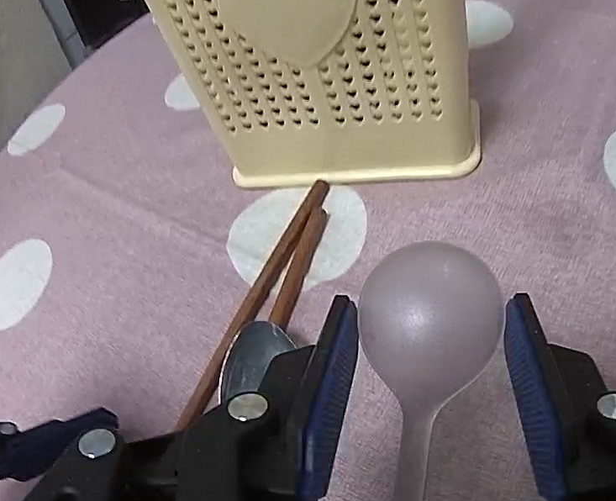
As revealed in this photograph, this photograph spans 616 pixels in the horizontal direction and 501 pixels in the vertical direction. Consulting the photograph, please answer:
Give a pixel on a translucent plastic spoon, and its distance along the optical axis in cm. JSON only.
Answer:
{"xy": [429, 317], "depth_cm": 12.1}

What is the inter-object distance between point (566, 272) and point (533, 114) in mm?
104

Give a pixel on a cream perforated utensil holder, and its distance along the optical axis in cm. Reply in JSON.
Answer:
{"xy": [304, 39], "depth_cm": 19.6}

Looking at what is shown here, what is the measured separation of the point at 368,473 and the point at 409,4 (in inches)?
6.69

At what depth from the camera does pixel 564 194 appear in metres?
0.212

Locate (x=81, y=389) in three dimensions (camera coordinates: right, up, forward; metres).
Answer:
(-0.112, -0.069, 0.230)

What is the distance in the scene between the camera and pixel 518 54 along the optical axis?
0.288 m

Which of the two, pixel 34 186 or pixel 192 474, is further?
pixel 34 186

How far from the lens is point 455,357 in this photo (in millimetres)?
120

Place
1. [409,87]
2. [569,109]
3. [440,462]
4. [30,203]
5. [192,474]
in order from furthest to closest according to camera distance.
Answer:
[30,203] → [569,109] → [409,87] → [440,462] → [192,474]

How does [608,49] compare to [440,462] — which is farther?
[608,49]

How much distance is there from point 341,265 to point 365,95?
0.246 ft

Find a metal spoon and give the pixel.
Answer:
(256, 357)

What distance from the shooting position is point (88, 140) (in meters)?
0.375

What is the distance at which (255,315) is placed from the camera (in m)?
0.225

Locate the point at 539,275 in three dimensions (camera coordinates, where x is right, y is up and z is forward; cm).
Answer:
(9.2, -1.2, 19.3)

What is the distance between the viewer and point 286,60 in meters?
0.208

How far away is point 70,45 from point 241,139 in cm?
93.4

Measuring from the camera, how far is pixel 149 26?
497mm

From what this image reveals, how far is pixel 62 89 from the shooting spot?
0.464 m
